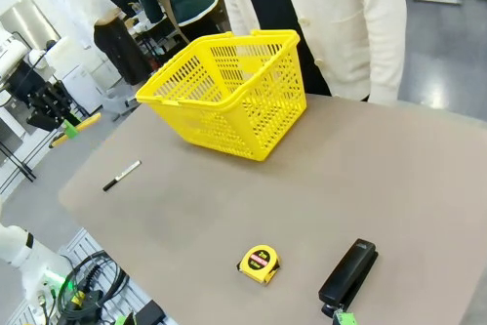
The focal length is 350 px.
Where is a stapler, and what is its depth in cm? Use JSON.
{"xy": [347, 272], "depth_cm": 46.4}
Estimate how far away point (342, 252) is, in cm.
53.5
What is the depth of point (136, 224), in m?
0.818
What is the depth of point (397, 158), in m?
0.588
